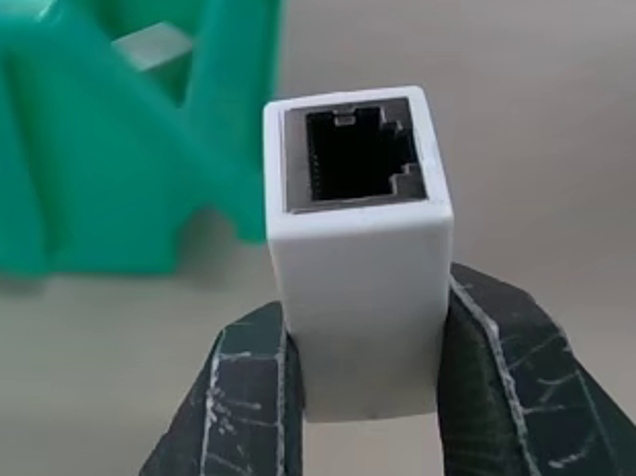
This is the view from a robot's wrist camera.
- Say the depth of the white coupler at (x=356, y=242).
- approx. 3 inches
